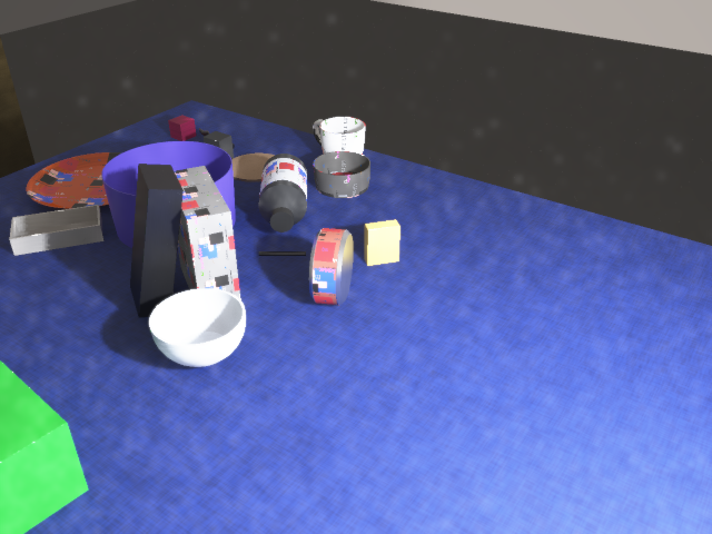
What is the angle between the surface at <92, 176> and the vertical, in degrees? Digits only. 90
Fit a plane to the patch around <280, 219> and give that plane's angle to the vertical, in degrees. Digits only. 1
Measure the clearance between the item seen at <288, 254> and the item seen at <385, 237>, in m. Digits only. 0.074
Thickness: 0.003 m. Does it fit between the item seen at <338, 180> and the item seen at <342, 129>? yes
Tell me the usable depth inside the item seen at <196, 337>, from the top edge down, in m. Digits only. 0.042
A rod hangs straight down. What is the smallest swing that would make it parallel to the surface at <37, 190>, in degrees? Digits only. 61
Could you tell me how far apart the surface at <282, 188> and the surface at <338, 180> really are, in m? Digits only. 0.115
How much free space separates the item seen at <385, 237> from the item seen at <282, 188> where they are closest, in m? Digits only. 0.099
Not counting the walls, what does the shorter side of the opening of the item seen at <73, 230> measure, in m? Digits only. 0.054
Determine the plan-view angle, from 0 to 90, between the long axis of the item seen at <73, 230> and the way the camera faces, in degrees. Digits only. 71
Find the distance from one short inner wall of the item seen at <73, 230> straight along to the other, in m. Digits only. 0.104
